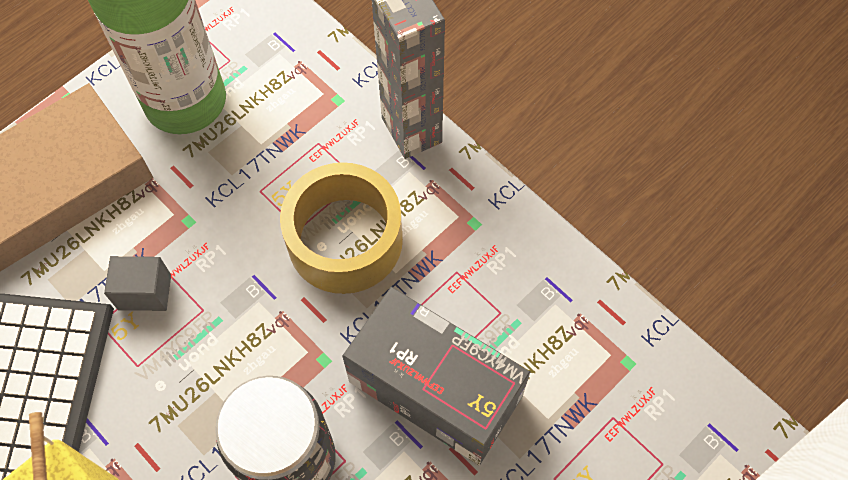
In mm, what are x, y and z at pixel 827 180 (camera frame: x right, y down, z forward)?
(777, -115, 1925)

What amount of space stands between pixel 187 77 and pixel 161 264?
6.13 inches

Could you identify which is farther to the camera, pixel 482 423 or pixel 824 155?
pixel 824 155

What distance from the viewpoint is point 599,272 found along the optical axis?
0.84 meters

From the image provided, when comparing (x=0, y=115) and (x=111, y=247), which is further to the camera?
(x=0, y=115)

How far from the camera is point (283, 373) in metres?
0.80

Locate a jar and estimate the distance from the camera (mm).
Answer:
[274,432], 669 mm

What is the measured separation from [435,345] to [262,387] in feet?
0.43

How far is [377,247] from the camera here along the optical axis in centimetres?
79.5

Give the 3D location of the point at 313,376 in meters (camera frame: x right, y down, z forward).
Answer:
(-0.089, 0.109, 0.802)

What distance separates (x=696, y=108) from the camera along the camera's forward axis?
1.99 meters

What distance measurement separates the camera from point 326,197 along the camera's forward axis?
853mm

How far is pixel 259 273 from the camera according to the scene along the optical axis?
839 mm

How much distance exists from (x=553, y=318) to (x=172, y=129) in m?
0.37

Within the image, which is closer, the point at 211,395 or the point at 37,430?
the point at 37,430

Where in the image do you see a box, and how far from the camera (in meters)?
(410, 71), 0.762 meters

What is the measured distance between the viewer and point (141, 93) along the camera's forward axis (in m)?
0.84

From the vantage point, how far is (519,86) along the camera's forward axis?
2.02 metres

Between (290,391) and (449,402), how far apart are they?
0.383 ft
